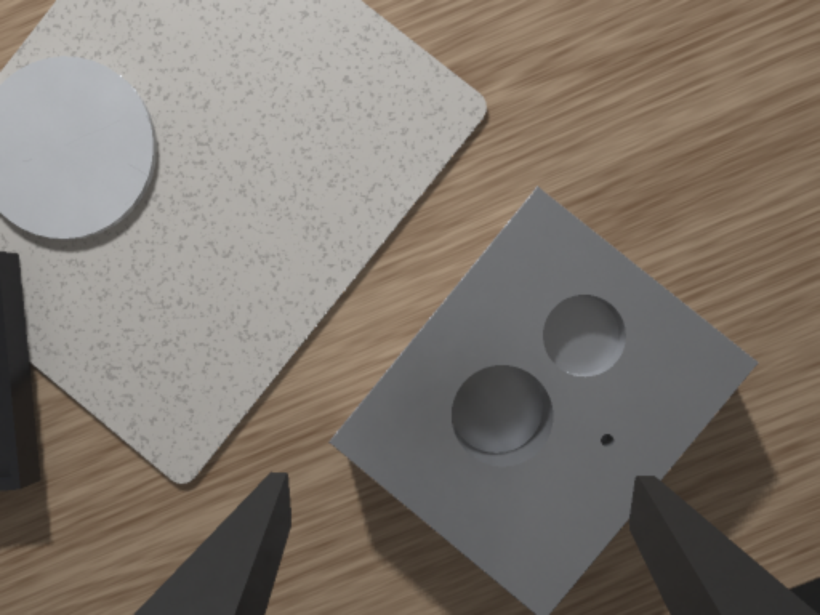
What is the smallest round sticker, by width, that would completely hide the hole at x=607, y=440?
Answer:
6 millimetres
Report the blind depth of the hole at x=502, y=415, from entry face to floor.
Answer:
26 millimetres
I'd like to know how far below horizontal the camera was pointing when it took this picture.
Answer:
88°
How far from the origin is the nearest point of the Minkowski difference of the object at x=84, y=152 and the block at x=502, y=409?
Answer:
153 millimetres
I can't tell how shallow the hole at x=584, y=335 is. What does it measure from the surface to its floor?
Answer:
10 millimetres
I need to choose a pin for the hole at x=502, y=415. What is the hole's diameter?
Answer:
46 millimetres
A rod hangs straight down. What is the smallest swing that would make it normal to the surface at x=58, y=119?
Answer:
0°
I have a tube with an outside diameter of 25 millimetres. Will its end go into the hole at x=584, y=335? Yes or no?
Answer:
yes
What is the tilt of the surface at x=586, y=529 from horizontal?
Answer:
0°
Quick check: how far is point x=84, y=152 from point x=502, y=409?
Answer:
248 millimetres
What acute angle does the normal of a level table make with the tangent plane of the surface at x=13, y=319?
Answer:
0°
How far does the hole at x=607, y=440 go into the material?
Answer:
10 millimetres
